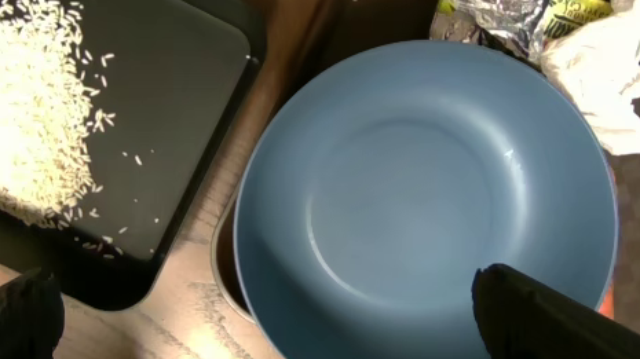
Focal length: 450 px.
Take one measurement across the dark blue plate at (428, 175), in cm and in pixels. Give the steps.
True size ≈ 19.8 cm
Edges: (237, 210), (615, 210)
Size in pixels = 615 − 237 = 378 px
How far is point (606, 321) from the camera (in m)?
0.068
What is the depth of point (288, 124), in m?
0.237
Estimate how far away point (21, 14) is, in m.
0.270
